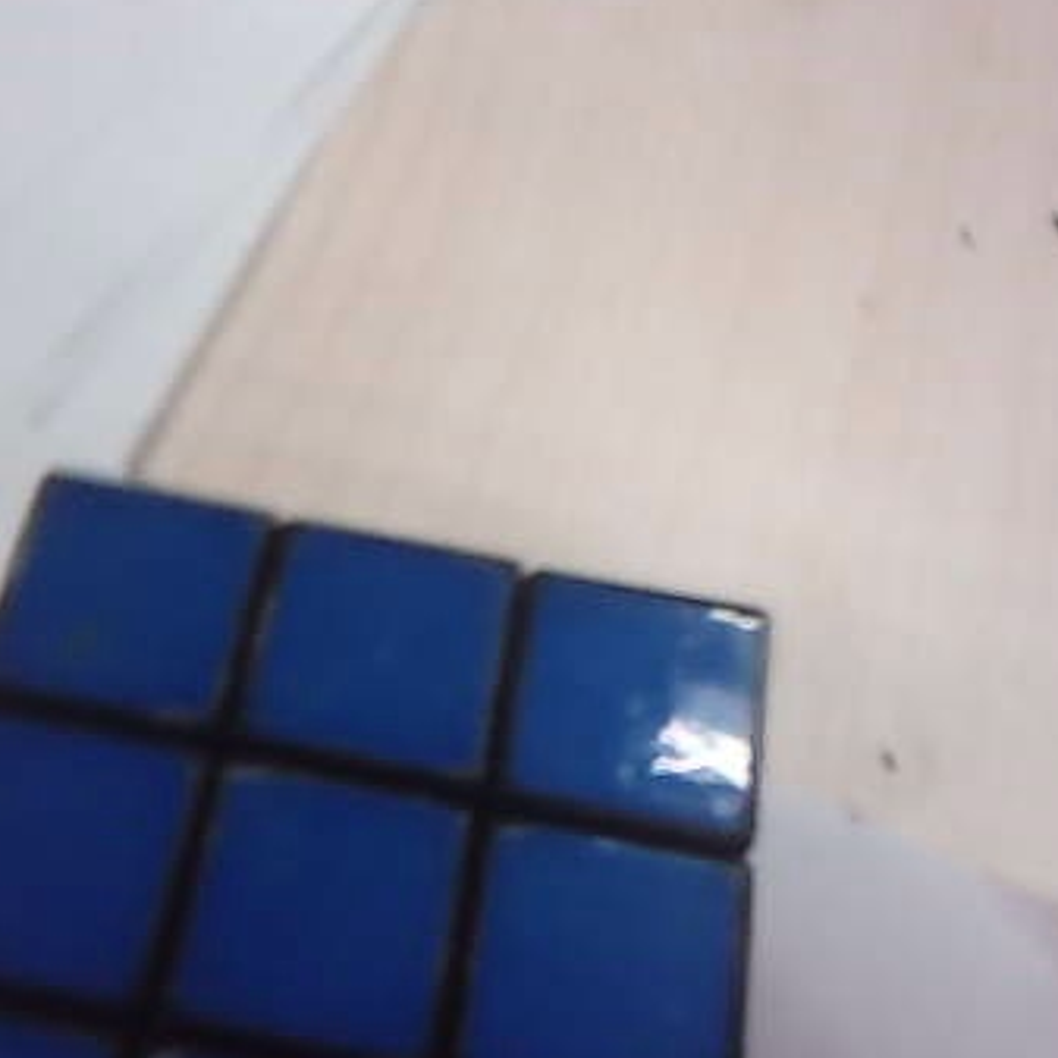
When the cube at pixel <324, 902> is dragged toward the photo's centre, which side of it leads, right or left?
Options: right | left

right

Suppose the arm on whichever side of the frame is closer handles the paper at pixel <971, 1050>. Is that the left-side arm?
Options: yes | no

no

